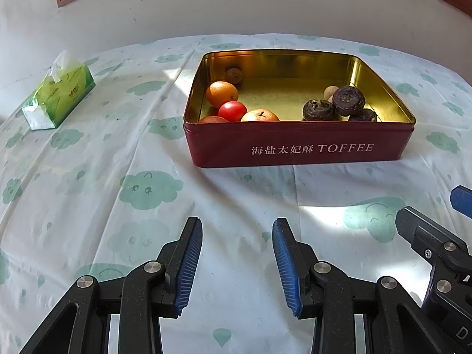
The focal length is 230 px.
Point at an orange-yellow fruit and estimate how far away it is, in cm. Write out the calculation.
Location: (260, 115)
Edge pixels: (243, 115), (275, 114)
Size in the image = √((275 − 243)² + (115 − 114)²) = 32 px
True size ≈ 3.2 cm
Distance from the camera = focal length × true size / size in the image = 230 × 3.2 / 32 = 23.0 cm
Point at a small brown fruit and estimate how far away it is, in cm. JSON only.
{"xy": [234, 75], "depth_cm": 32.8}
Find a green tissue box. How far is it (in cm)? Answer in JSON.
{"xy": [59, 95], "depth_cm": 29.3}
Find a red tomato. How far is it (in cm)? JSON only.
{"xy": [232, 111], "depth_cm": 24.1}
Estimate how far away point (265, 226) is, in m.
0.177
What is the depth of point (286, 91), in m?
0.313
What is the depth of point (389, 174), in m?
0.203
